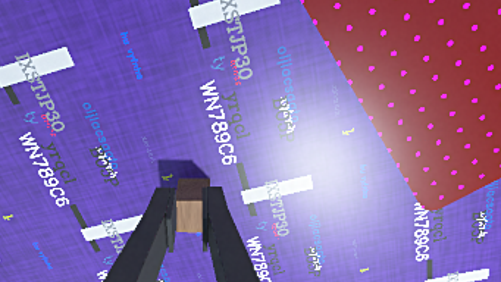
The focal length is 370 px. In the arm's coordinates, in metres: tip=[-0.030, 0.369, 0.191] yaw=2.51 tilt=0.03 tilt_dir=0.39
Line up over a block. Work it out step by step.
Block: at (190, 204)
Spot straight below the gripper: (198, 106)
Error right in the picture ≈ -0.008 m
Error up in the picture ≈ -0.080 m
Picture right, in the arm's axes = (cos(yaw), sin(yaw)) = (cos(2.51), sin(2.51)) = (-0.807, 0.590)
Picture up, in the arm's axes = (-sin(yaw), cos(yaw)) = (-0.590, -0.807)
Move = error right · picture right + error up · picture up = -0.008 · (-0.807, 0.590) + (-0.080) · (-0.590, -0.807) = (0.054, 0.060) m
Target = tip + move = (-0.030, 0.369) + (0.054, 0.060) = (0.024, 0.429) m
Distance to move = √(0.054² + 0.060²) = 0.081 m
Lined up already (within 0.02 m)? 0.081 ≥ 0.02, so no
